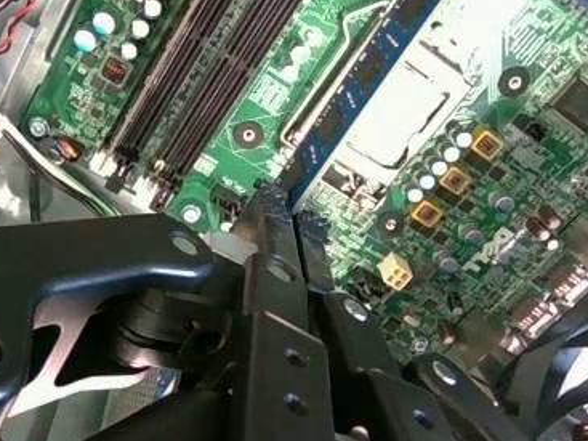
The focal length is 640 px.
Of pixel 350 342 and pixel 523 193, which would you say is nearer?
pixel 350 342

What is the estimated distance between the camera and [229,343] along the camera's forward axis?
100 mm

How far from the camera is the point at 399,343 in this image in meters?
0.318

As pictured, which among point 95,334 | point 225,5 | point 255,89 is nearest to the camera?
point 95,334

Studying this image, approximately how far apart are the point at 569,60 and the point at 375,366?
19.4 cm

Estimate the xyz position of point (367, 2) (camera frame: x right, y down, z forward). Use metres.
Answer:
(0.026, -0.078, 0.240)

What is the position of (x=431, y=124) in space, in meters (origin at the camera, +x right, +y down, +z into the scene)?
(0.053, -0.037, 0.259)

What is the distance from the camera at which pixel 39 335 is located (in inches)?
3.60

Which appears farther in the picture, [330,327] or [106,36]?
[106,36]

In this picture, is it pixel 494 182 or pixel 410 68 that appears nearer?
pixel 410 68

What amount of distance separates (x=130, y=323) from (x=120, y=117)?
0.157 meters

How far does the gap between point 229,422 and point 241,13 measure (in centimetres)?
18.6

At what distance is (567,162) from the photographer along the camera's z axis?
0.278m

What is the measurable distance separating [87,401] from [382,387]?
0.241 meters

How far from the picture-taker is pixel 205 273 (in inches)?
4.42

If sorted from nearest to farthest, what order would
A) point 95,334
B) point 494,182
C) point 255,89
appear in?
point 95,334, point 255,89, point 494,182

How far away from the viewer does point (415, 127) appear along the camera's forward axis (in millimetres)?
260

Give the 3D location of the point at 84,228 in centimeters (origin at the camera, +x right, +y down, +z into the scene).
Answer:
(-3.5, 0.1, 10.3)

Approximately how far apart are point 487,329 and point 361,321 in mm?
212

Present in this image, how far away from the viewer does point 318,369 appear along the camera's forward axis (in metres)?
0.093

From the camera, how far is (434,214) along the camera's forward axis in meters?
0.277

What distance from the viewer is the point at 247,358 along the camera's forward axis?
88 mm

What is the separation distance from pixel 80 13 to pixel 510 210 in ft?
0.617
